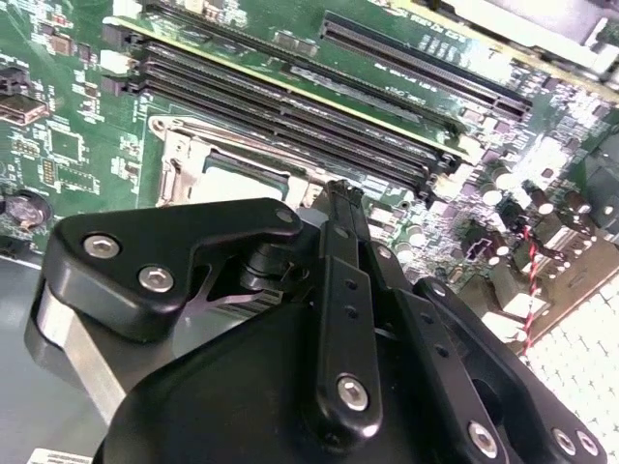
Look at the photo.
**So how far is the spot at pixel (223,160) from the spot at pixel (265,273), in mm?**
about 93 mm

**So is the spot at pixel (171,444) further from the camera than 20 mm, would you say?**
yes

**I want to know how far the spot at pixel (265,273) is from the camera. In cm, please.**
about 10.9 cm

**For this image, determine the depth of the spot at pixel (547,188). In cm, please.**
about 18.2 cm

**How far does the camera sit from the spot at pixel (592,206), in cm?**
about 17.9 cm

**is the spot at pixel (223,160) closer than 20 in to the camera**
yes

